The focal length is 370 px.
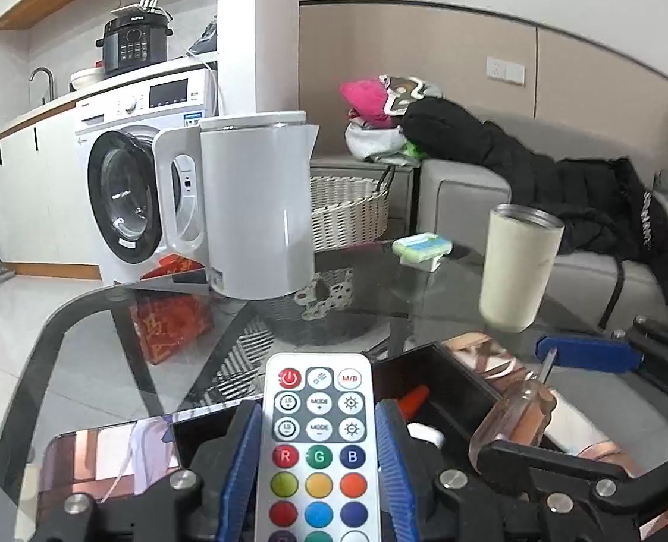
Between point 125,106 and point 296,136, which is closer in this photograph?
point 296,136

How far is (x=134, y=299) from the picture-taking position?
457 mm

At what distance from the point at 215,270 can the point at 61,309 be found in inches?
9.83

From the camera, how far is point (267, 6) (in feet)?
3.233

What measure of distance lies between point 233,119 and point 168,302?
0.813ft

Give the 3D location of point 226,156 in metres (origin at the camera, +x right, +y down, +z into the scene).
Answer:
(-0.117, -0.131, 0.382)

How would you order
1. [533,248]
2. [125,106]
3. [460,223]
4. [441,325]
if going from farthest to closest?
[125,106], [460,223], [441,325], [533,248]

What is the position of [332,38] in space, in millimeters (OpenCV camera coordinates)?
(3, -1030, 1377)

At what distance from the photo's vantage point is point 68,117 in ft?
3.777

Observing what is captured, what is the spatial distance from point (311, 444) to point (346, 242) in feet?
2.831

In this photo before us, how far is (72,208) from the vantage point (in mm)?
1360

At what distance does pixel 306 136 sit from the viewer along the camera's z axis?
16.76 inches

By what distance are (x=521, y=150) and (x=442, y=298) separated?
92.3 centimetres

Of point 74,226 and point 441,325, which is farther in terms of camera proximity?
point 74,226

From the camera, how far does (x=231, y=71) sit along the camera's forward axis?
99.0 centimetres

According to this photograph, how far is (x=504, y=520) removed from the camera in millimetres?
61

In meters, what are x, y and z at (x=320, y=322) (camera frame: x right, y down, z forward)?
(-0.015, 0.057, 0.401)

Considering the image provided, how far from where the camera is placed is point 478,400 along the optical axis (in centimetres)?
20.2

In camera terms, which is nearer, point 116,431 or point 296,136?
point 116,431

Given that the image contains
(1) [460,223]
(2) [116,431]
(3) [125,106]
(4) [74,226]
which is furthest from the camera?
(4) [74,226]

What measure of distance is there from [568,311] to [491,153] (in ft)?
2.302

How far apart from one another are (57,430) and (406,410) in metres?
0.293

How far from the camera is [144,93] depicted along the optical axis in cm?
101.0
